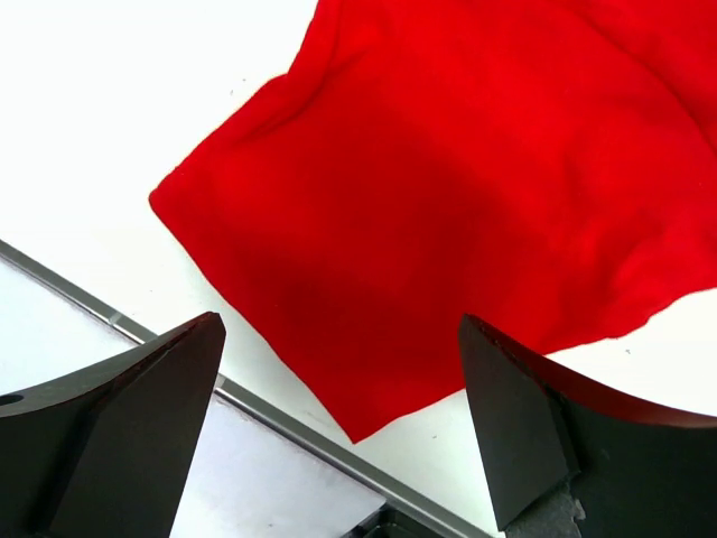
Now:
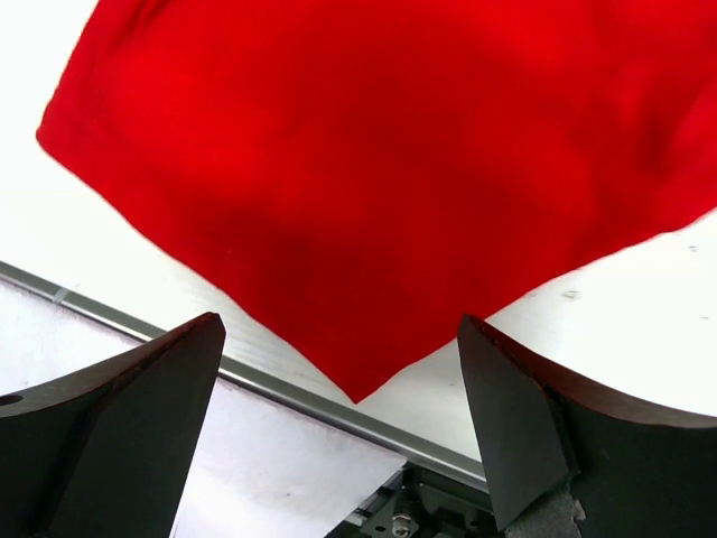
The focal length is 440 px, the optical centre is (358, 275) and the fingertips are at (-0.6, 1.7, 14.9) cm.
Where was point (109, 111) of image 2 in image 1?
[211, 188]
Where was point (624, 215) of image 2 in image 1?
[580, 321]
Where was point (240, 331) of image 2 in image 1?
[269, 373]
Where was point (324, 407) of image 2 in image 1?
[322, 445]
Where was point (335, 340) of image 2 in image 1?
[346, 387]
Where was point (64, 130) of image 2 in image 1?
[172, 196]
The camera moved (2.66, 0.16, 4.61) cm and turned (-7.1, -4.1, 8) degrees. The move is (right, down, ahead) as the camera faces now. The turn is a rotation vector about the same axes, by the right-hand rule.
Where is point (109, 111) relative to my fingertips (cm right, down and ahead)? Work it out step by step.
In image 1: (211, 188)
Lens distortion: small
With the camera's turn undone = (211, 188) rotated by (7.1, 4.1, -8) degrees = (227, 152)
Parallax in x = 227 - 109 = 118 px
Pixels from centre = 227 - 358 = -131 px
Depth = (focal length × move right - pixels from centre × move ahead) / parallax = (440 × 2.66 - (-131) × 4.61) / 118 = (1170.4 - (-603.91)) / 118 = 1774.31 / 118 = 15.0 cm
Right of the camera ≈ -8.6 cm
Down from the camera ≈ -5.7 cm
From the fingertips = (right, down, depth) - fingertips = (-8.6, -5.7, 15.0) - (-0.6, 1.7, 14.9) = (-8.0, -7.4, 0.1) cm
Between the fingers? no
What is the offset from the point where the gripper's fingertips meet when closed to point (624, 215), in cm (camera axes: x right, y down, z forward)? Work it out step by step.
In image 1: (580, 321)
Lens distortion: small, but the parallax is too slight for a reliable depth
Depth by eye ≈ 14.4 cm
Right of the camera = (x - centre x) × depth / focal length = (624 - 358) × 14.4 / 440 = 8.7 cm
Down from the camera = (y - centre y) × depth / focal length = (215 - 275) × 14.4 / 440 = -2.0 cm
From the fingertips = (right, down, depth) - fingertips = (8.7, -2.0, 14.4) - (-0.6, 1.7, 14.9) = (9.3, -3.7, -0.5) cm
Between the fingers? no
